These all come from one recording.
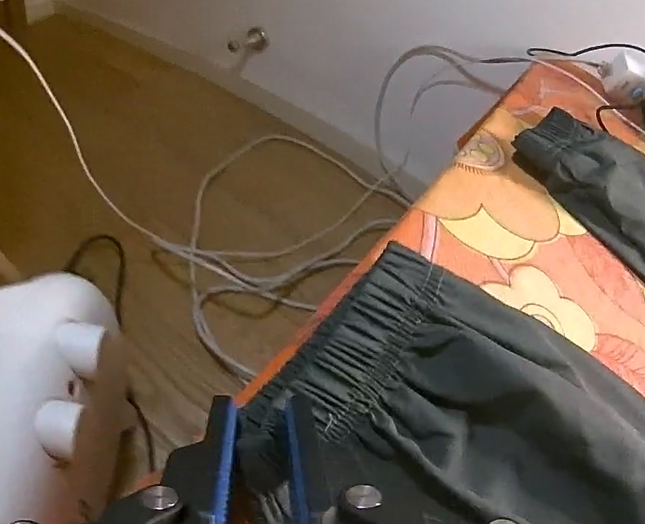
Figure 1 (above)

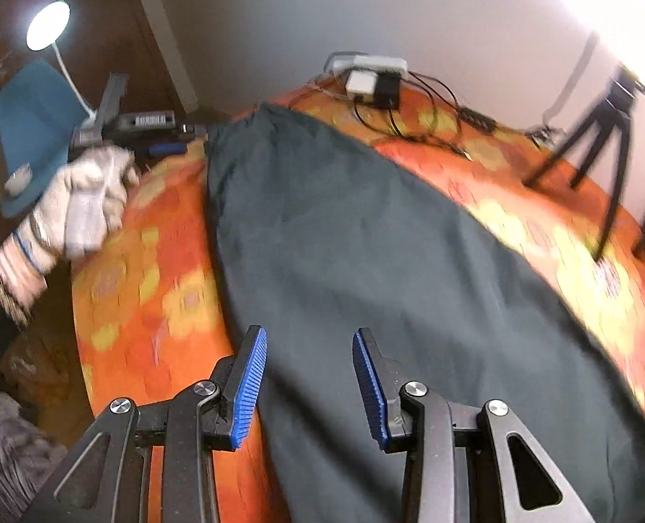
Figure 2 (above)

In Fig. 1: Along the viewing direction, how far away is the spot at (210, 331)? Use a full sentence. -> Measured from the camera, the spot at (210, 331) is 0.506 m away.
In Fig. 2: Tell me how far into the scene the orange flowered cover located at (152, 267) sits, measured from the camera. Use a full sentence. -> The z-distance from the camera to the orange flowered cover located at (152, 267) is 0.253 m.
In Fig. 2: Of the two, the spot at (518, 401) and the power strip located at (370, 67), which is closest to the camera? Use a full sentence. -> Out of the spot at (518, 401) and the power strip located at (370, 67), closest to the camera is the spot at (518, 401).
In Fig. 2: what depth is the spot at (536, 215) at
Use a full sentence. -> Measured from the camera, the spot at (536, 215) is 0.229 m away.
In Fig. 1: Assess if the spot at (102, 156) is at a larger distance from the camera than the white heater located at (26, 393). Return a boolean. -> True
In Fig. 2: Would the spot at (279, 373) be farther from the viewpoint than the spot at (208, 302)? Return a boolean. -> False
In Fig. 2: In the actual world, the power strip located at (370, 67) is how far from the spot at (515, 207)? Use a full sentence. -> The estimated distance from the spot at (515, 207) to the power strip located at (370, 67) is 0.298 m.
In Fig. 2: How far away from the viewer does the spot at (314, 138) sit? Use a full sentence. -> Measured from the camera, the spot at (314, 138) is 0.298 m away.
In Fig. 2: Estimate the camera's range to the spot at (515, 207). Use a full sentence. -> Measured from the camera, the spot at (515, 207) is 0.238 m away.
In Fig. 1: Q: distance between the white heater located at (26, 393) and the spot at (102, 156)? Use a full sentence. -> The segment joining the white heater located at (26, 393) and the spot at (102, 156) has a length of 0.532 m.
